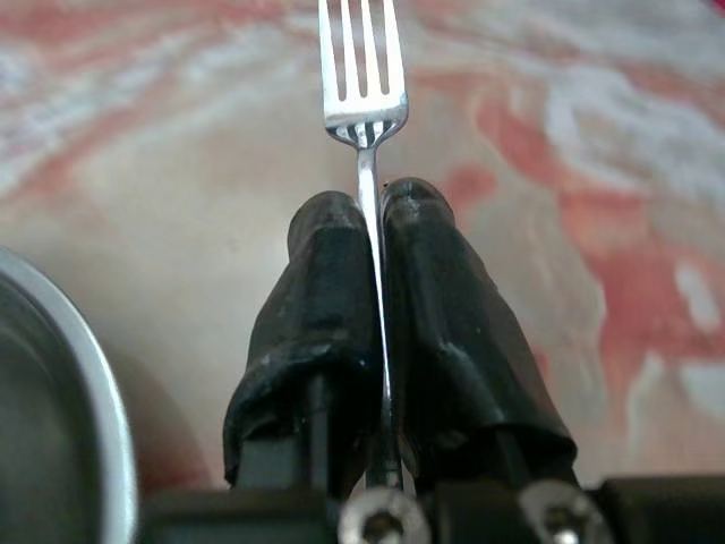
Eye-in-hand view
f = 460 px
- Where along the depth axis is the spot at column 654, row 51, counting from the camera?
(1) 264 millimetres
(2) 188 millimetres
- 1
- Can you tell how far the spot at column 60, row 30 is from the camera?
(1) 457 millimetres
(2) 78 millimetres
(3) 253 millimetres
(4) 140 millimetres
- 3
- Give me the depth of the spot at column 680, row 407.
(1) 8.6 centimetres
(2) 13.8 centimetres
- 2
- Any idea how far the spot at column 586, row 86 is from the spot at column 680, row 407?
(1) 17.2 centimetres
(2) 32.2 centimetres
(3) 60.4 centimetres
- 1
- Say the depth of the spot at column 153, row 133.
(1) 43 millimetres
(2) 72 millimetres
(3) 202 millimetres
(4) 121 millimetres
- 3
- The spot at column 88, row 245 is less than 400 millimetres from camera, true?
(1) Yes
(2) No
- 1
